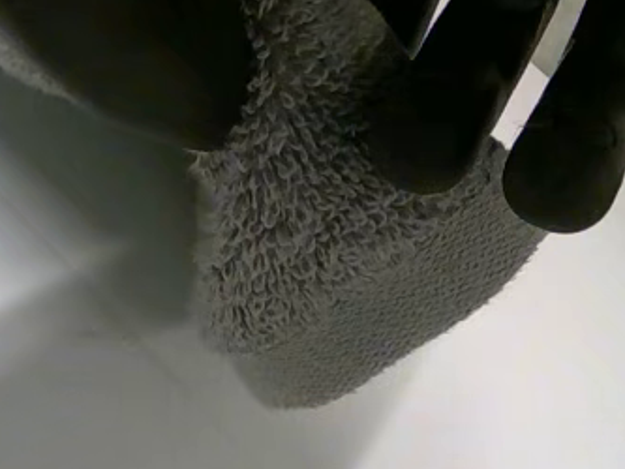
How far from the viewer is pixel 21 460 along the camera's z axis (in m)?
0.153

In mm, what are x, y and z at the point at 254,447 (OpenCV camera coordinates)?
(-15, 54, 189)

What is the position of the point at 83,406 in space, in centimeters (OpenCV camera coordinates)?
(-5.2, 3.9, 16.9)

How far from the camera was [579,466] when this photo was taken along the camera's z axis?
0.268m

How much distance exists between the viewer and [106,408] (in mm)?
171

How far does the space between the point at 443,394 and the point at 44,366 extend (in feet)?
0.443

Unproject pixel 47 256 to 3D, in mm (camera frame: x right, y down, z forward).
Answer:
(-66, 5, 187)

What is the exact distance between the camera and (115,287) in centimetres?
19.4

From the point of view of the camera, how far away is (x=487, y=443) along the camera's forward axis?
0.245 meters

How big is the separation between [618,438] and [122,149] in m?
0.223

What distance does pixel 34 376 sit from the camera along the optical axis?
0.544 feet

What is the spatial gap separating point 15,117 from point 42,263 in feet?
0.167

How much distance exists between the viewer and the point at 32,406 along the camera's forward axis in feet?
0.530

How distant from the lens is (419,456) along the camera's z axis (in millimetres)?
223

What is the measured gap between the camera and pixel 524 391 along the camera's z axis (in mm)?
280

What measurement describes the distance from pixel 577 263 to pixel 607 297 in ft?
0.076
